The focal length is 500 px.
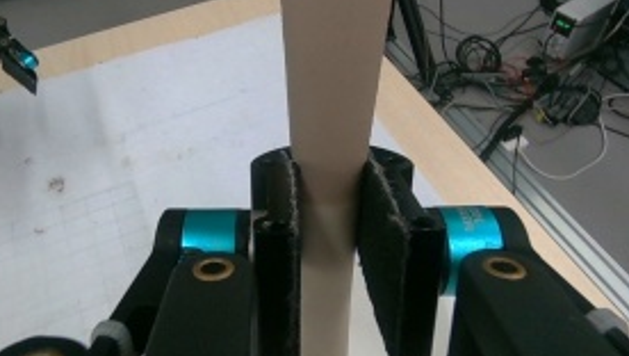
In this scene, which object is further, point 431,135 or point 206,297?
point 431,135

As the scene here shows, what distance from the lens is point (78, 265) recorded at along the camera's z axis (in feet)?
1.399

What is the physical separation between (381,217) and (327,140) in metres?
0.017

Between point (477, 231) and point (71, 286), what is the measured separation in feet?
1.370

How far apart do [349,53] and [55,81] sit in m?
0.606

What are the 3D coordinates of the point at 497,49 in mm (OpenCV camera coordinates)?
(564, -400, 1575)

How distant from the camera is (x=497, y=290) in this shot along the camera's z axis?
66mm

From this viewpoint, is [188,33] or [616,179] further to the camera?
[616,179]

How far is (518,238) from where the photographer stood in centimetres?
8.2

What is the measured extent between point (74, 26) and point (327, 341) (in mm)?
1941

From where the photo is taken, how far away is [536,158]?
1.382 m

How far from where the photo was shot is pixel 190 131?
0.530 m

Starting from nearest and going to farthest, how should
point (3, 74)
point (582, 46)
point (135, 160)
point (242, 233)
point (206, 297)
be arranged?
point (206, 297) → point (242, 233) → point (135, 160) → point (3, 74) → point (582, 46)

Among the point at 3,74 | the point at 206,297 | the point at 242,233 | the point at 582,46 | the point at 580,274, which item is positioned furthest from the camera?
the point at 582,46

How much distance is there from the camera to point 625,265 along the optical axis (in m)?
1.187

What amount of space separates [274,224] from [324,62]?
0.027 m

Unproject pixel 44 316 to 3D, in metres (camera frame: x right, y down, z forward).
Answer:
(-0.226, 0.115, 0.397)

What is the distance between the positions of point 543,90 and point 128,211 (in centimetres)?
135.8

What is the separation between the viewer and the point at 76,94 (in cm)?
56.6

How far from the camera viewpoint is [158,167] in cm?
49.8

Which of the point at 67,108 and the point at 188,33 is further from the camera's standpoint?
the point at 188,33

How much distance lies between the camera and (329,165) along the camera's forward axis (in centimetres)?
9.2

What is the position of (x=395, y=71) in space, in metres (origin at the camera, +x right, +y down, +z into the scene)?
(0.096, -0.128, 0.604)
